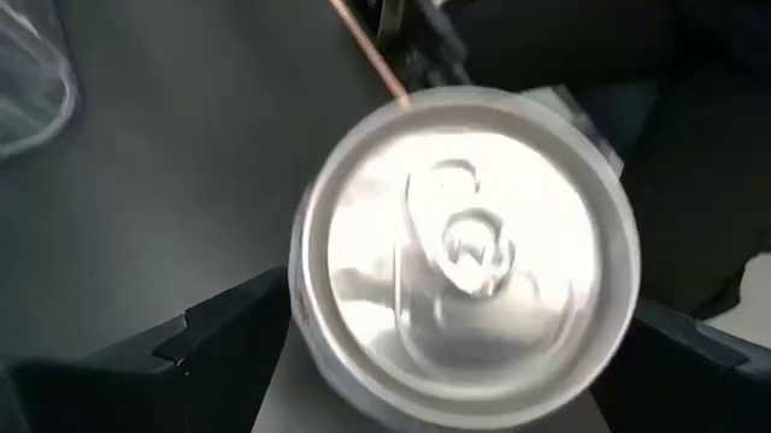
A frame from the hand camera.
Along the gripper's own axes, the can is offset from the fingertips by 0.4 cm right, 2.4 cm up and 3.0 cm back.
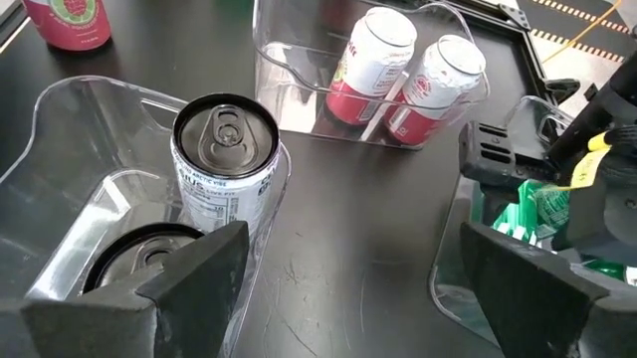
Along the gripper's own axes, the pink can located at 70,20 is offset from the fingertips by 25.9 cm left, 9.2 cm up and 24.9 cm forward.
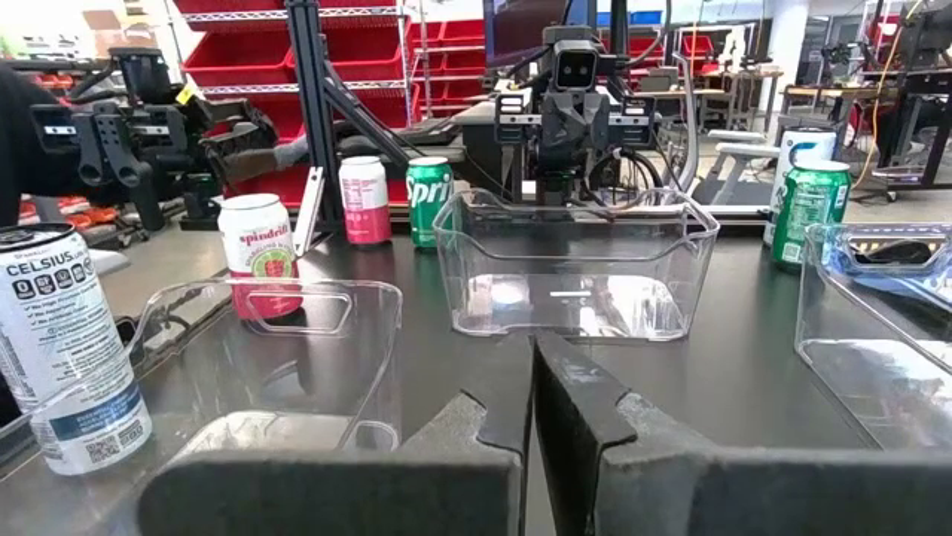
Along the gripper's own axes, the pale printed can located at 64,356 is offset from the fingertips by 26.1 cm left, 9.3 cm down and 15.3 cm forward.
